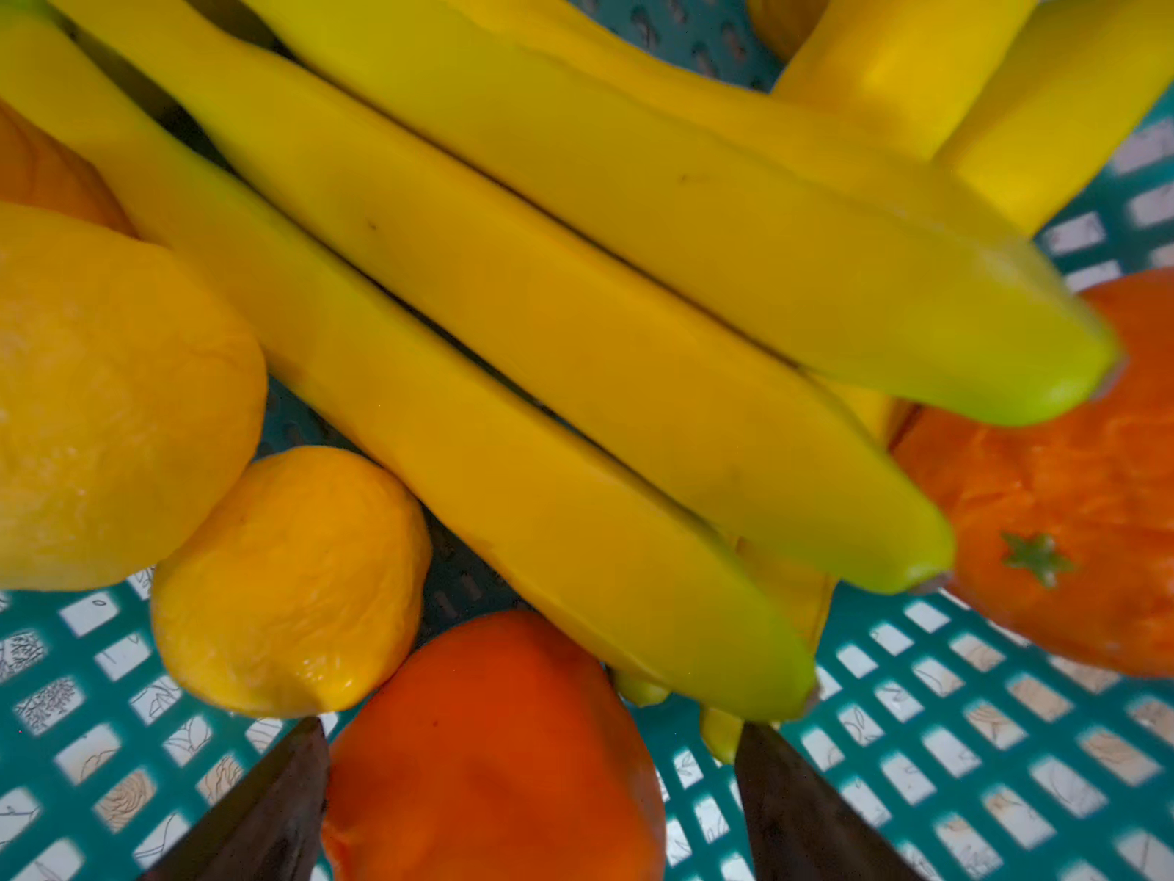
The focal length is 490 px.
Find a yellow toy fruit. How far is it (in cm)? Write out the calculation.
Position in the image: (285, 597)
Endpoints: (213, 512), (390, 674)
Apparent size = sqrt((390 - 213)^2 + (674 - 512)^2) = 240 px
Actual size ≈ 4.5 cm
Depth = focal length * actual size / apparent size = 490 * 4.5 / 240 = 9.2 cm
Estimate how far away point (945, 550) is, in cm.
6.7
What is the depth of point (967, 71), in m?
0.080
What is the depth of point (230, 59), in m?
0.086
